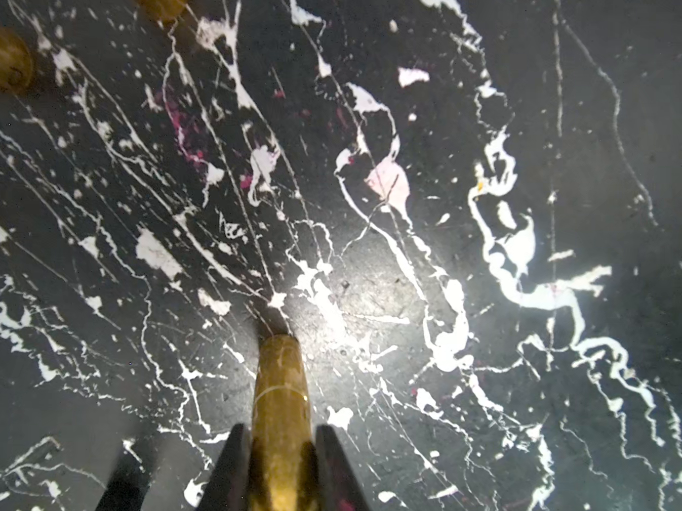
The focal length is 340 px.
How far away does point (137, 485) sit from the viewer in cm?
14.3

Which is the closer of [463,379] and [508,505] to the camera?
[463,379]

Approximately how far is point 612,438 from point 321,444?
0.177 m

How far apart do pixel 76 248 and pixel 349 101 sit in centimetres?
11.1

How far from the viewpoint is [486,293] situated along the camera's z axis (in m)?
0.154

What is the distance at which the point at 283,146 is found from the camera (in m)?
0.120

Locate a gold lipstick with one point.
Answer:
[281,402]

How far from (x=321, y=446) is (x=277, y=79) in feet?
0.350

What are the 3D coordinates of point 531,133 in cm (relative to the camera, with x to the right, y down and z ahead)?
(6.9, -4.3, 14.0)

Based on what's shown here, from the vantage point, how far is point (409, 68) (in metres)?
0.123

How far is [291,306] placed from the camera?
0.136 m

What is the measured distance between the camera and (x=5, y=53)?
86mm

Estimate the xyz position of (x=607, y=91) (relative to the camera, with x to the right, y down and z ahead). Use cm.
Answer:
(9.6, -5.7, 14.2)

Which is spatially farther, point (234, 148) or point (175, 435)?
point (175, 435)

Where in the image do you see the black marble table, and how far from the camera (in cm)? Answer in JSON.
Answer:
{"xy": [498, 115], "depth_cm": 13.5}

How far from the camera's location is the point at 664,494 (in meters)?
0.211

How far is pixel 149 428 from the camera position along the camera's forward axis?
0.448 feet

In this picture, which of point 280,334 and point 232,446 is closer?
point 232,446

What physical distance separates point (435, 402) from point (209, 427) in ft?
0.335
